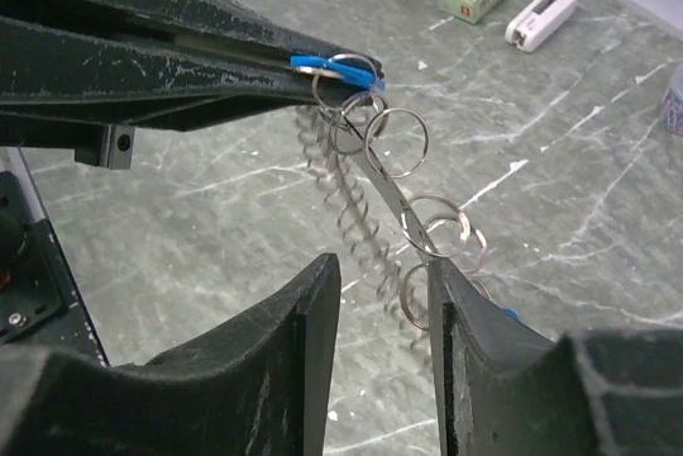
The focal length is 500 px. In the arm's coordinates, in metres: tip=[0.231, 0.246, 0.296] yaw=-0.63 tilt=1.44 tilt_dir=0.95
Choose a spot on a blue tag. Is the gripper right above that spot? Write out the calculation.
Blue tag: pixel (356, 75)
Where the gripper would land: (420, 418)
Offset right in the picture ≈ -0.007 m
Offset up in the picture ≈ 0.041 m
Picture right, in the arm's axes = (cos(yaw), sin(yaw)) = (cos(-0.63), sin(-0.63)) = (0.808, -0.589)
Picture up, in the arm's axes = (-sin(yaw), cos(yaw)) = (0.589, 0.808)
Move = offset right × picture right + offset up × picture up = -0.007 × (0.808, -0.589) + 0.041 × (0.589, 0.808) = (0.018, 0.037) m
Target = tip + move = (0.231, 0.246) + (0.018, 0.037) = (0.249, 0.283) m
Length of the move = √(0.018² + 0.037²) = 0.041 m
Lined up (within 0.02 m)? 0.041 ≥ 0.02, so no
